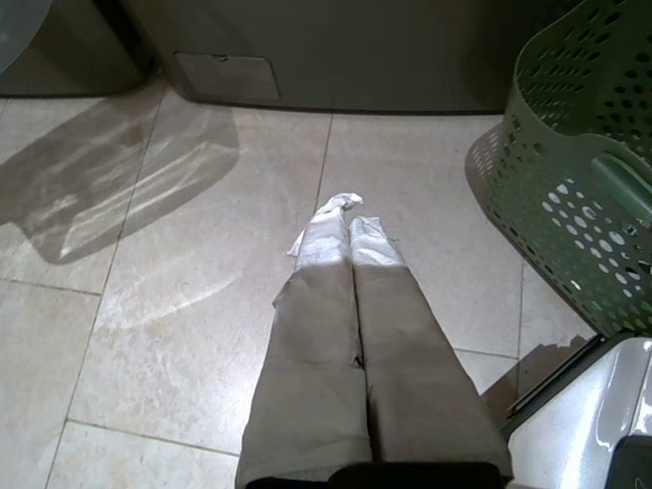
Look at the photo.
From the lens, the spot at (143, 219) is about 32.9 inches away.
The distance from the camera to the spot at (48, 261) is 32.5 inches.
Looking through the camera, the spot at (504, 121) is about 22.3 inches away.
Comparing how far the spot at (514, 263) and the spot at (579, 256) are from the camera, the farther is the spot at (514, 263).
The spot at (143, 219) and the spot at (48, 261) sit about 7.1 inches from each other.
